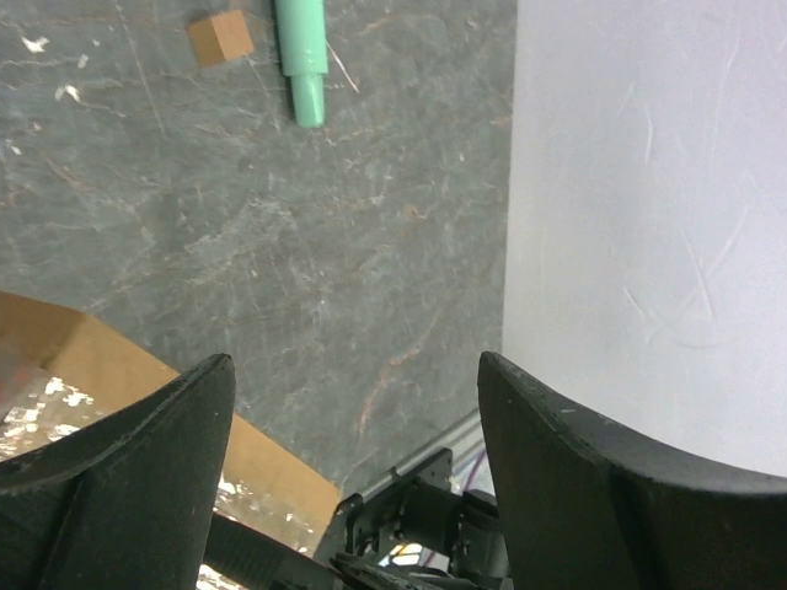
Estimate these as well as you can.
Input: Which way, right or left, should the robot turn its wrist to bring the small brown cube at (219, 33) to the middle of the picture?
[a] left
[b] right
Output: a
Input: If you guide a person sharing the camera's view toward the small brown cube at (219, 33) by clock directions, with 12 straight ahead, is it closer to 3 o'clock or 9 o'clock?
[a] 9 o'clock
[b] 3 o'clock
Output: a
